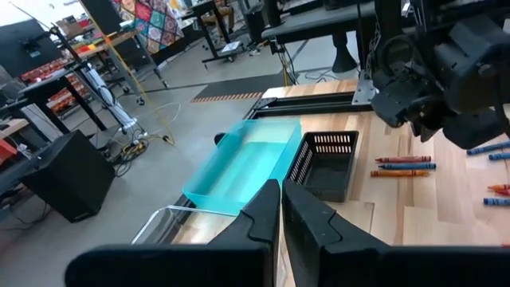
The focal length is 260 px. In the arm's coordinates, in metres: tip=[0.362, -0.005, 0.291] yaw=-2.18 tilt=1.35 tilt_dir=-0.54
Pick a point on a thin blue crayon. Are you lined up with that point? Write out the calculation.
Thin blue crayon: at (489, 202)
Spot straight below the gripper: below the picture
Gap right in the picture ≈ 0.252 m
Gap up in the picture ≈ 0.183 m
Picture right, in the arm's axes = (cos(yaw), sin(yaw)) = (cos(-2.18), sin(-2.18)) = (-0.572, -0.820)
Picture up, in the arm's axes = (-sin(yaw), cos(yaw)) = (0.820, -0.572)
Move = gap right × picture right + gap up × picture up = 0.252 × (-0.572, -0.820) + 0.183 × (0.820, -0.572) = (0.006, -0.311) m
Goal = tip + move = (0.362, -0.005) + (0.006, -0.311) = (0.368, -0.316) m
Length of the move = √(0.006² + (-0.311)²) = 0.311 m
Lined up (within 0.02 m)? 0.311 ≥ 0.02, so no
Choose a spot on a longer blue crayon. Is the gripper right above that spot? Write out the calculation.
Longer blue crayon: at (420, 166)
Spot straight below the gripper: below the picture
Gap right in the picture ≈ 0.205 m
Gap up in the picture ≈ 0.280 m
Picture right, in the arm's axes = (cos(yaw), sin(yaw)) = (cos(-2.18), sin(-2.18)) = (-0.572, -0.820)
Picture up, in the arm's axes = (-sin(yaw), cos(yaw)) = (0.820, -0.572)
Move = gap right × picture right + gap up × picture up = 0.205 × (-0.572, -0.820) + 0.280 × (0.820, -0.572) = (0.112, -0.328) m
Goal = tip + move = (0.362, -0.005) + (0.112, -0.328) = (0.474, -0.333) m
Length of the move = √(0.112² + (-0.328)²) = 0.347 m
Lined up (within 0.02 m)? 0.347 ≥ 0.02, so no
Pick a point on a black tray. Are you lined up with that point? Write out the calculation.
Black tray: at (321, 167)
Spot straight below the gripper: below the picture
Gap right in the picture ≈ 0.041 m
Gap up in the picture ≈ 0.346 m
Picture right, in the arm's axes = (cos(yaw), sin(yaw)) = (cos(-2.18), sin(-2.18)) = (-0.572, -0.820)
Picture up, in the arm's axes = (-sin(yaw), cos(yaw)) = (0.820, -0.572)
Move = gap right × picture right + gap up × picture up = 0.041 × (-0.572, -0.820) + 0.346 × (0.820, -0.572) = (0.260, -0.232) m
Goal = tip + move = (0.362, -0.005) + (0.260, -0.232) = (0.622, -0.237) m
Length of the move = √(0.260² + (-0.232)²) = 0.348 m
Lined up (within 0.02 m)? 0.348 ≥ 0.02, so no
